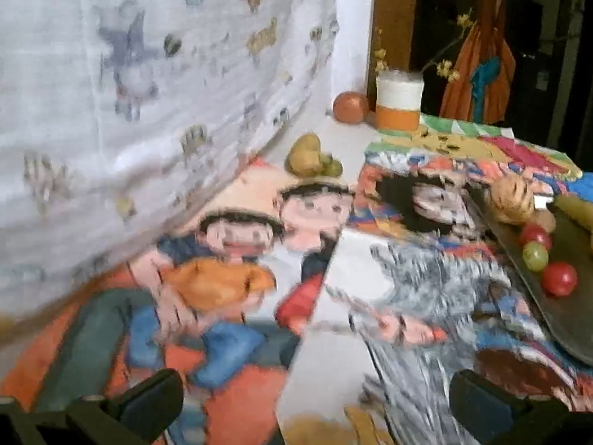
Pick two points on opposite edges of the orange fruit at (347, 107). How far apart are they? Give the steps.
Real size ~ 6.4 cm
Endpoints: (332, 107), (368, 107)
Size in pixels = 368 - 332 = 36 px
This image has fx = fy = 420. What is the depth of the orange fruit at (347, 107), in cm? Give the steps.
Depth = focal length * real size / size in pixels = 420 * 6.4 / 36 = 74.7 cm
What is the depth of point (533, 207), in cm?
39.8
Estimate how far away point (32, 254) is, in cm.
18.5
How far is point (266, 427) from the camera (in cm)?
19.4
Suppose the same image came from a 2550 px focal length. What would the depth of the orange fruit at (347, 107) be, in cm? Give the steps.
Depth = focal length * real size / size in pixels = 2550 * 6.4 / 36 = 453.3 cm
